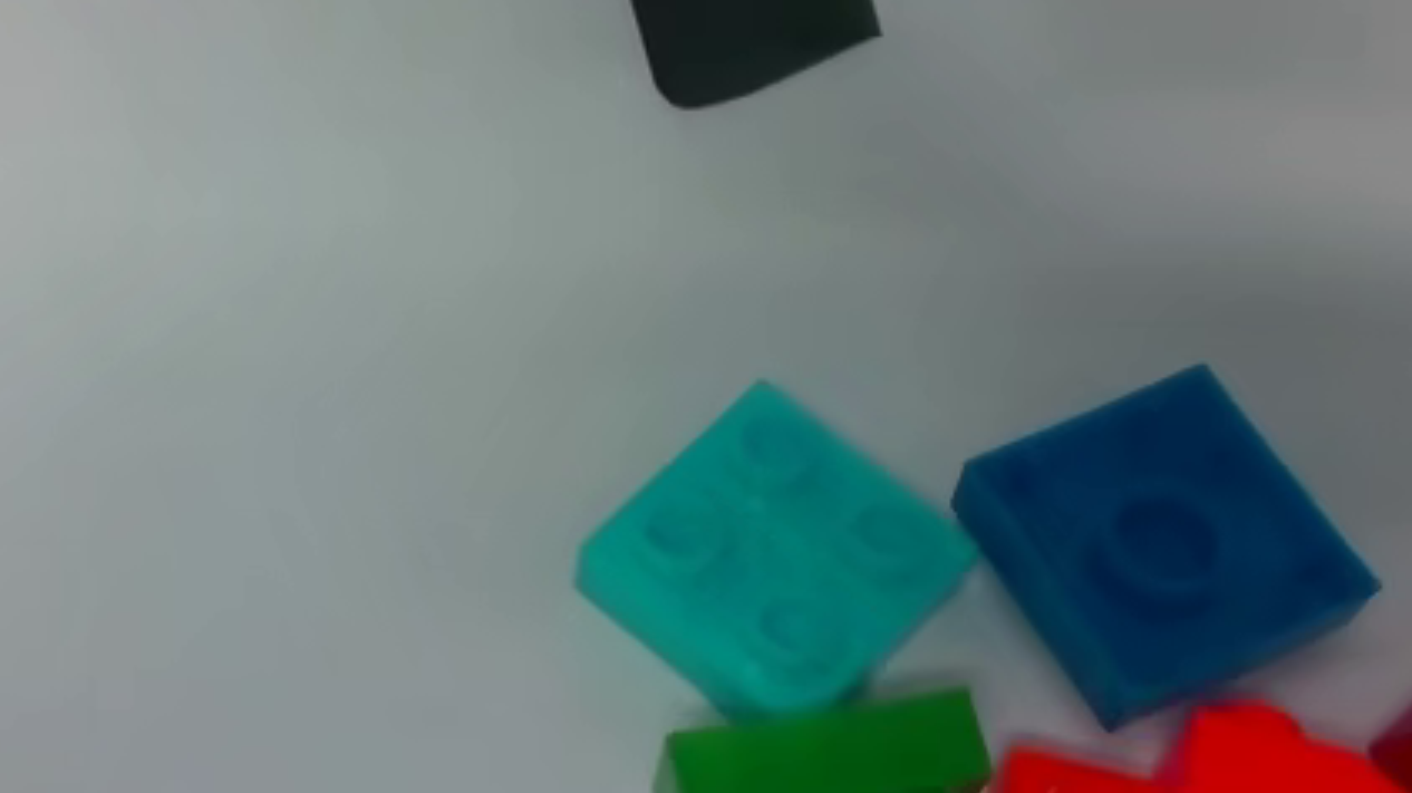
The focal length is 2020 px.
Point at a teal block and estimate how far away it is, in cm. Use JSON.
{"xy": [771, 563], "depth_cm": 21.8}
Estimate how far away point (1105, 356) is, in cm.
24.2
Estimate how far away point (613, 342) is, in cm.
24.4
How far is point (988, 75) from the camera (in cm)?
26.5
